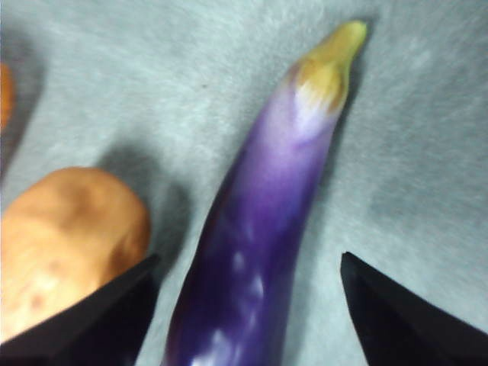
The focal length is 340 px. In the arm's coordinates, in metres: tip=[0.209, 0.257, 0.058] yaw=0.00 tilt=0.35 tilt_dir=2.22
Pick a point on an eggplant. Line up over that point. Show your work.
Eggplant: at (259, 221)
Going straight down, the gripper lands at: (252, 264)
Error right in the picture ~ 0.005 m
Error up in the picture ~ 0.018 m
Picture right, in the arm's axes = (cos(yaw), sin(yaw)) = (cos(0.00), sin(0.00)) = (1.000, 0.000)
Picture up, in the arm's axes = (-sin(yaw), cos(yaw)) = (0.000, 1.000)
Move = error right * picture right + error up * picture up = 0.005 * (1.000, 0.000) + 0.018 * (0.000, 1.000) = (0.005, 0.018) m
Target = tip + move = (0.209, 0.257) + (0.005, 0.018) = (0.214, 0.275) m
Distance to move = sqrt(0.005**2 + 0.018**2) = 0.019 m
Lined up before the move (within 0.02 m)? 0.019 < 0.02, so yes
